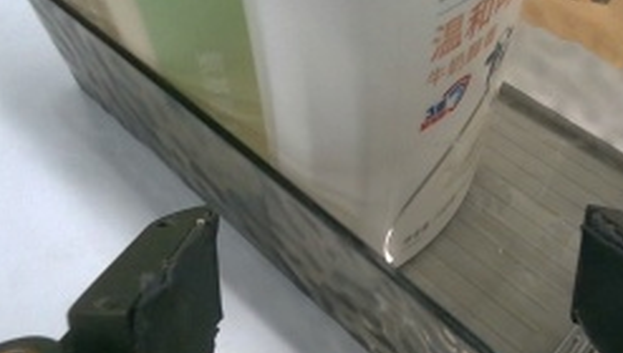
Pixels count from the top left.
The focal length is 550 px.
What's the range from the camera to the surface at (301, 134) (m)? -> Approximately 0.146 m.
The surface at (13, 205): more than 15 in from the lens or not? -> No.
